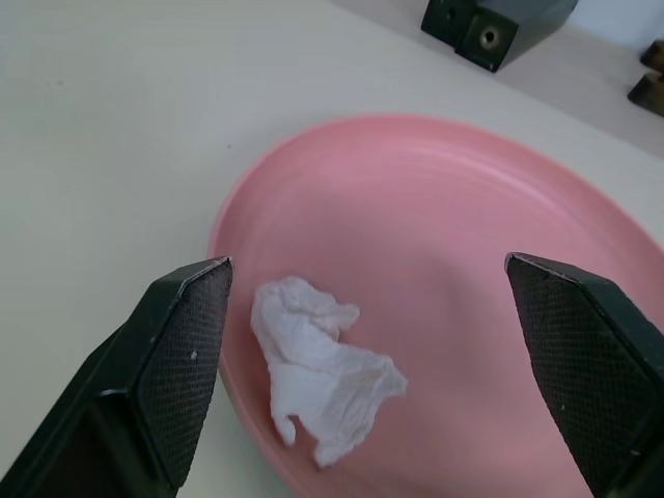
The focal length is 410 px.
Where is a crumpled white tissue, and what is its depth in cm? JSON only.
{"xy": [316, 368], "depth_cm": 13.5}
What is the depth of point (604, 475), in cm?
6.6
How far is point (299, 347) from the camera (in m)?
0.137
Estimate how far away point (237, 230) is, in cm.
15.9
